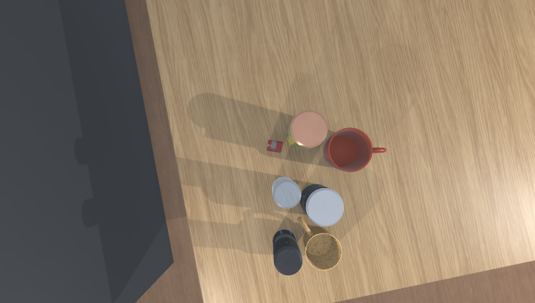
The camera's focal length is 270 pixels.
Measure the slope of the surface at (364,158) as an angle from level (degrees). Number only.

87

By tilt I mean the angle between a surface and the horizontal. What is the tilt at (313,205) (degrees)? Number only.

0

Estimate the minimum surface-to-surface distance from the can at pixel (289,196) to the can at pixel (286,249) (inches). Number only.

2.7

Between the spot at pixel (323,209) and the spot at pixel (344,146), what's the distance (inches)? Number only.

7.1

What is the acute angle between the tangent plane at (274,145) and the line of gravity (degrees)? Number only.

90

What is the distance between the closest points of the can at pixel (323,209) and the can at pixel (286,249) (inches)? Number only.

2.2

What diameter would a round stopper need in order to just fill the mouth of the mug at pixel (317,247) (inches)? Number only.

2.8

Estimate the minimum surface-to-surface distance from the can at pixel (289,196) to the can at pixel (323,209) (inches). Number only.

0.6

